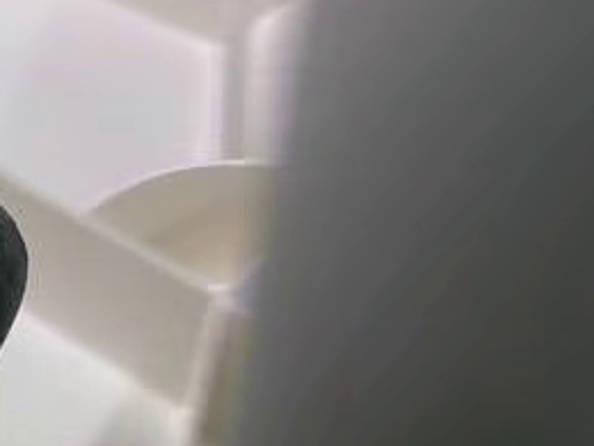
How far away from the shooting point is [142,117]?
0.199 metres

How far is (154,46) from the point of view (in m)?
0.223

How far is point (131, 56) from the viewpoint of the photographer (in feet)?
0.720

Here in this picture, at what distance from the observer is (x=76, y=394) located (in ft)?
0.424

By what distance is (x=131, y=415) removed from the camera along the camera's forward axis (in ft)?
0.418

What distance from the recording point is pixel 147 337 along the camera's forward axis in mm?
130

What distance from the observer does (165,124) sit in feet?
0.650
